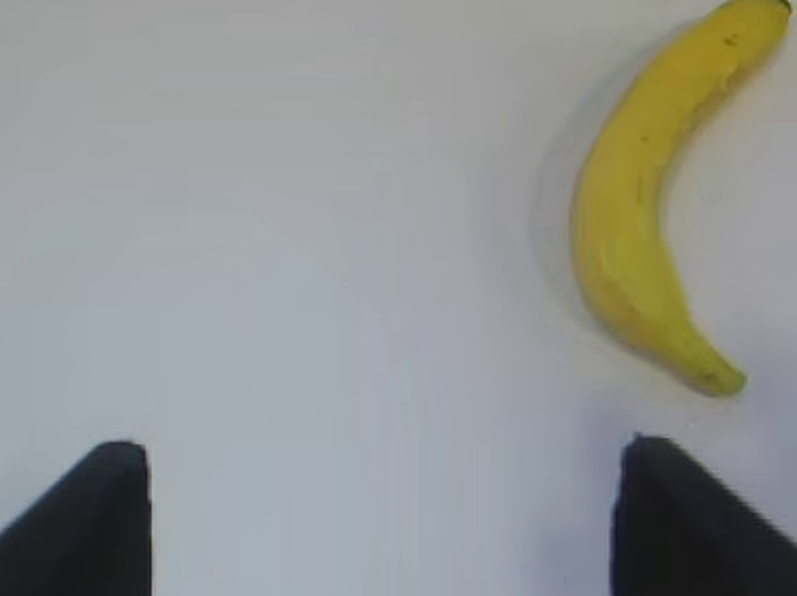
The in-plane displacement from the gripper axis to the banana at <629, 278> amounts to 9.8 centimeters right and 8.6 centimeters down.
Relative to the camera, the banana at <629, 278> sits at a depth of 40.2 centimeters.
